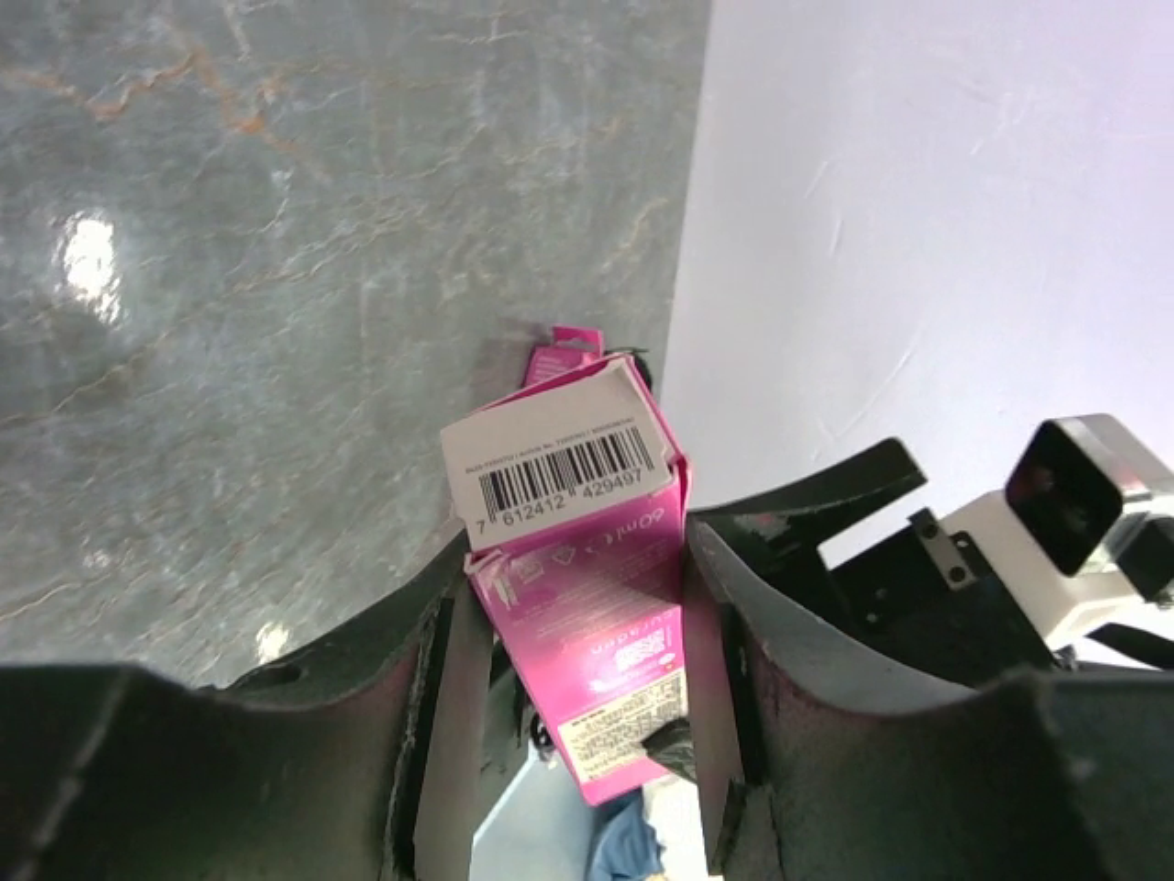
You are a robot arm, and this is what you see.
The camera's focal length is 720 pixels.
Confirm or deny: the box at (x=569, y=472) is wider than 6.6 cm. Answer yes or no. No
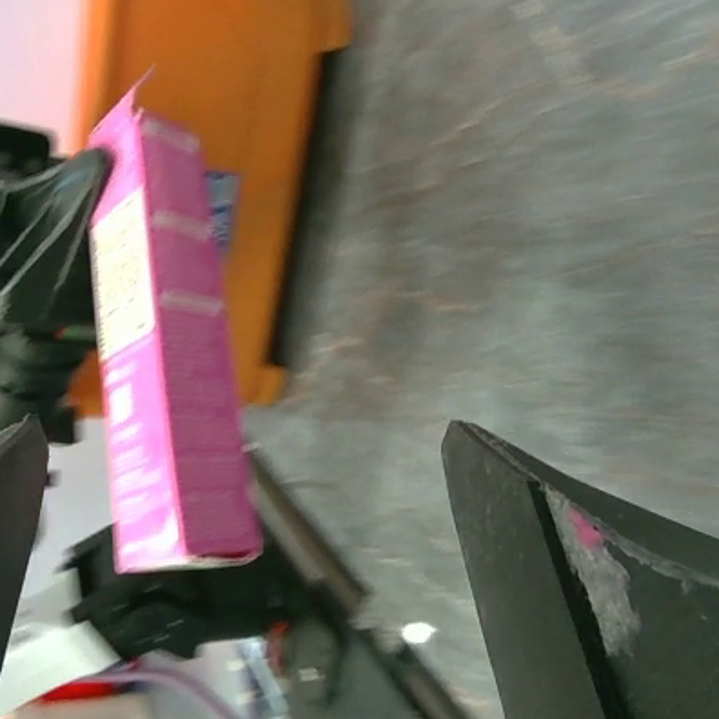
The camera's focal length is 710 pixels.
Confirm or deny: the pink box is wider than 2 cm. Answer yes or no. Yes
